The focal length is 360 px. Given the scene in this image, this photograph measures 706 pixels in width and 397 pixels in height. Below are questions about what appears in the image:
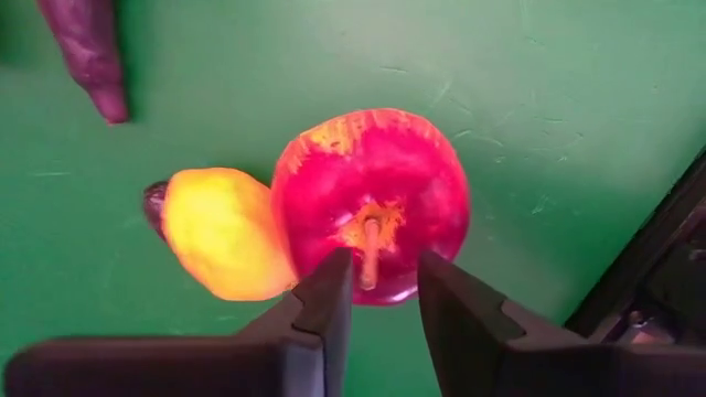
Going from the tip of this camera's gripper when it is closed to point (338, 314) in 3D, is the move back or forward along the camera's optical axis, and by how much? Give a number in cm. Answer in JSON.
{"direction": "back", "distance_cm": 4.0}

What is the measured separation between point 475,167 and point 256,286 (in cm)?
12.2

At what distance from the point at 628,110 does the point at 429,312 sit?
0.152m

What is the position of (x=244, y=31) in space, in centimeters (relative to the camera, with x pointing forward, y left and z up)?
(18.1, 5.6, 8.6)

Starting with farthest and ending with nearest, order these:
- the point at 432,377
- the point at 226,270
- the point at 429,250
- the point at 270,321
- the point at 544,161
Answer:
1. the point at 432,377
2. the point at 544,161
3. the point at 226,270
4. the point at 429,250
5. the point at 270,321

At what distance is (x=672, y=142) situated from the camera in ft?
0.555

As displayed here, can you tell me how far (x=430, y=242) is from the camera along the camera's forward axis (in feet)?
0.377

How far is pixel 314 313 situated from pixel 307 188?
0.056m

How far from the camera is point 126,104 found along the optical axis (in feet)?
0.641

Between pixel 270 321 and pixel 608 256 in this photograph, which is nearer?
pixel 270 321

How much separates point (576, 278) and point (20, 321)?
35.7 cm

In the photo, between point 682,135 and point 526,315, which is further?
point 682,135

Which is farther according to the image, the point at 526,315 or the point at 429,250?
the point at 429,250

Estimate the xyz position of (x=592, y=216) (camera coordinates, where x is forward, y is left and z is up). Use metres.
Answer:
(0.182, -0.122, -0.008)

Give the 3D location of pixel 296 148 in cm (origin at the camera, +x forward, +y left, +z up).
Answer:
(12.2, 2.0, 1.8)

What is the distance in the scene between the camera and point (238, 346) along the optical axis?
3.5 cm

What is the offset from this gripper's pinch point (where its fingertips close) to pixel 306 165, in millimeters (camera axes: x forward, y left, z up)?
(7, 26, 30)

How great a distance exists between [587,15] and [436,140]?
0.109 m

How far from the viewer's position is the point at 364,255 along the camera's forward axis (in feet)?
0.370

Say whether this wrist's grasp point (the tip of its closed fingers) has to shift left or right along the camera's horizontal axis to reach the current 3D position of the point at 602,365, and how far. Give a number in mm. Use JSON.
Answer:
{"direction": "right", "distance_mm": 16}

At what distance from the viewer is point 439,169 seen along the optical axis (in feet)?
0.374

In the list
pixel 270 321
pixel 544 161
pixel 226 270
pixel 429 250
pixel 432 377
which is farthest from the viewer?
pixel 432 377

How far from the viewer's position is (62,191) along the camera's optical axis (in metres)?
0.217

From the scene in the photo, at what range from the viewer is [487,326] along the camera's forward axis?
6.3 cm

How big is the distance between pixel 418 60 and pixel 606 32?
8.5 centimetres

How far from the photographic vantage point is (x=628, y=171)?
0.175 meters

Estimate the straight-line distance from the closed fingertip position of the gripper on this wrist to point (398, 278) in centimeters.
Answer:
1.1
